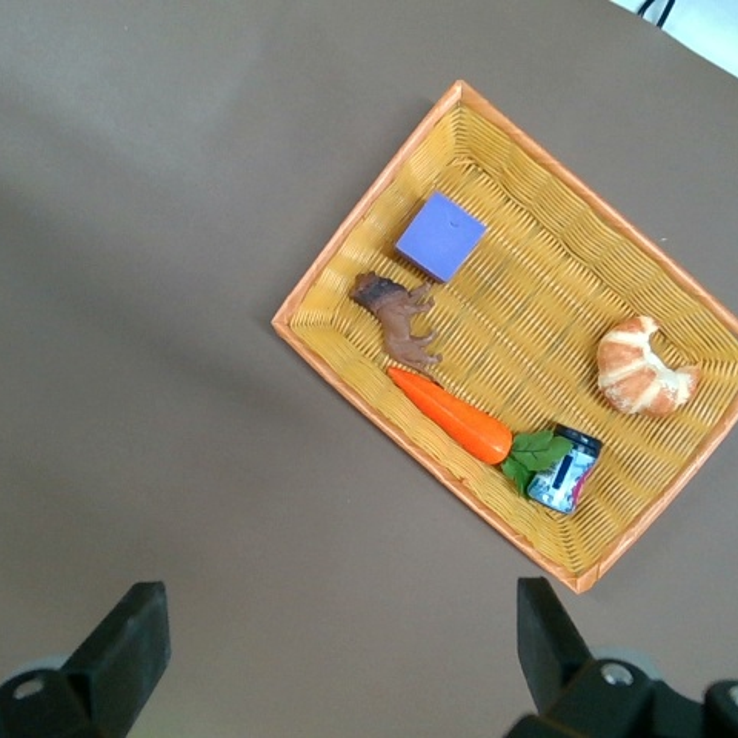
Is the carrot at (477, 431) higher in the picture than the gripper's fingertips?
Yes.
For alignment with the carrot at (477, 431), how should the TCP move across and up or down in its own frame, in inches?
Move 4.2 inches to the right and 1.8 inches down.
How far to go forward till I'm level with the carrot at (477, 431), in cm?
40.9 centimetres or so.
